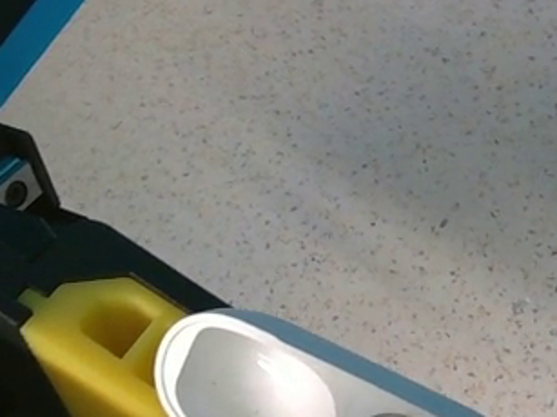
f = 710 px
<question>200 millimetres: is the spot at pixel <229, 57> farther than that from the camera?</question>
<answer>yep</answer>
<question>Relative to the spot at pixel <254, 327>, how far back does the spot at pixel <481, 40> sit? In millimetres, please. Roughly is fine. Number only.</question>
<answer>318</answer>
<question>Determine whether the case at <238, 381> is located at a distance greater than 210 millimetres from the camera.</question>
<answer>nope</answer>
